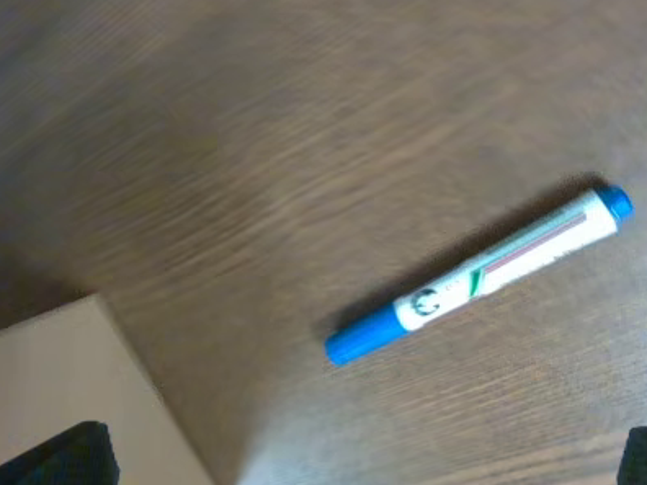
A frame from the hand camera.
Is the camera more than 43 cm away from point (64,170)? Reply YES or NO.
NO
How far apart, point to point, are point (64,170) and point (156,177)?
5.2 cm
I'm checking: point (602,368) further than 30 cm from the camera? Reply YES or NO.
NO
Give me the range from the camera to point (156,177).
26.2 cm
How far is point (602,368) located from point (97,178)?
25.2 cm
